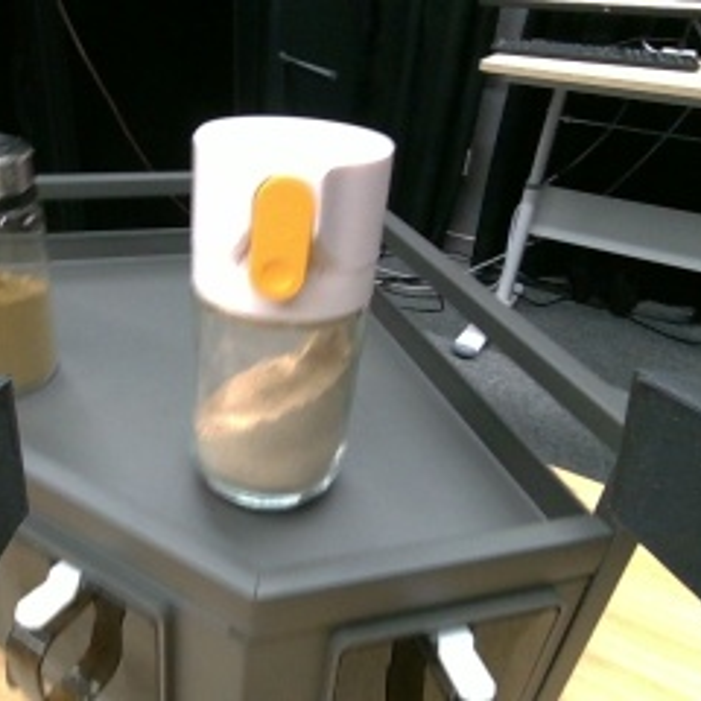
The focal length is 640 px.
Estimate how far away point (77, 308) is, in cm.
35.4
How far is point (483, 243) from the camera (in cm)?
248.7
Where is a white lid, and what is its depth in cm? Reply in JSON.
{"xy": [325, 159], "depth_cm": 16.6}
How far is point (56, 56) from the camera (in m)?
1.296
